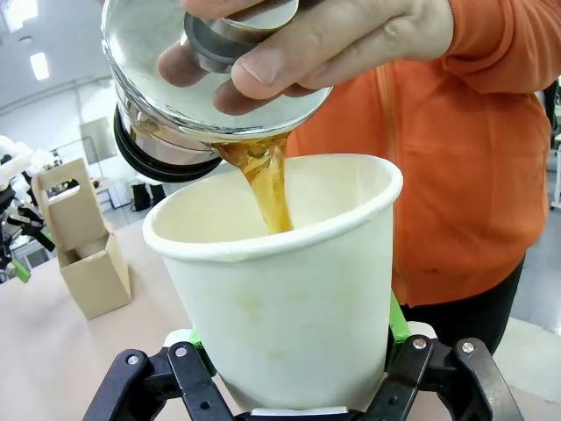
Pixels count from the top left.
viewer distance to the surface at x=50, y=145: 4.793 metres
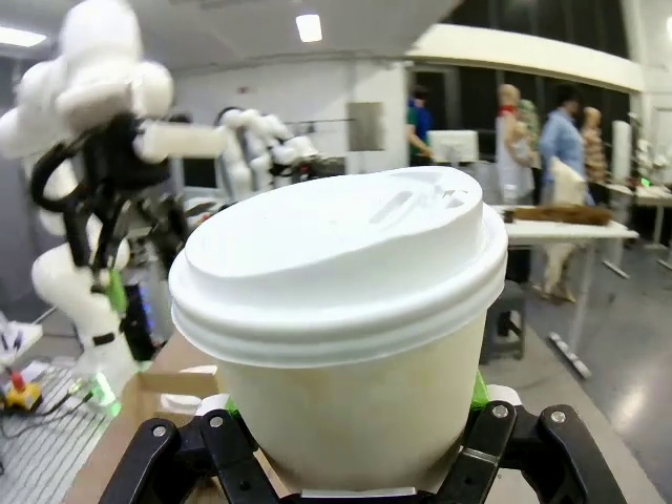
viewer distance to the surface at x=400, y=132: 6.145 metres
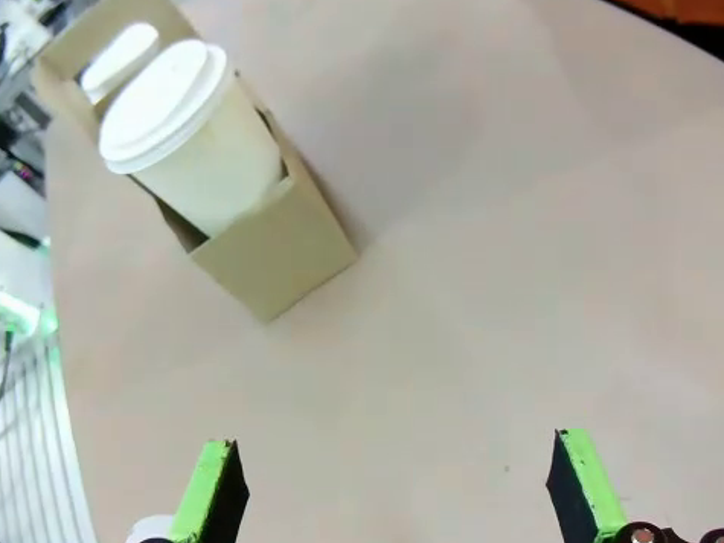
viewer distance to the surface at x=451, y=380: 0.314 metres
